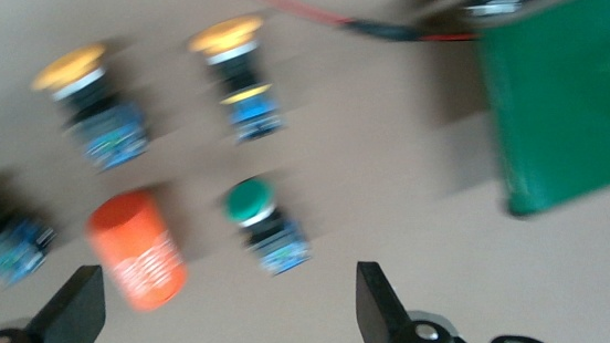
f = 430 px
After a horizontal flip (left swapped with right), which half of the image would the orange cylinder at (129, 238) be in, right or left?
a) left
b) right
-> b
Does a push to the right in the image carry the orange cylinder at (129, 238) toward or away from the green cap at (252, 195)?
a) toward
b) away from
-> a
